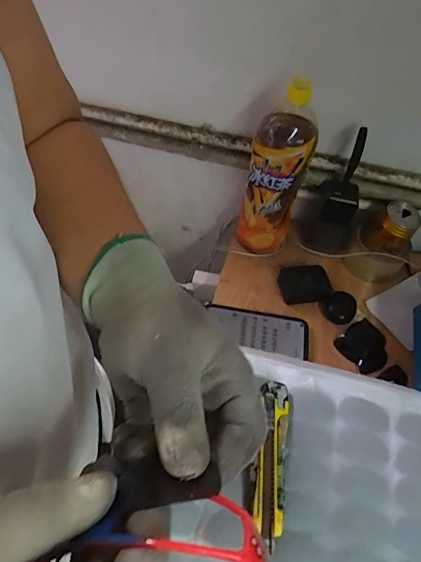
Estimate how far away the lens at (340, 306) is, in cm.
68.4
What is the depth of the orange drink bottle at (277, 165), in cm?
65.9
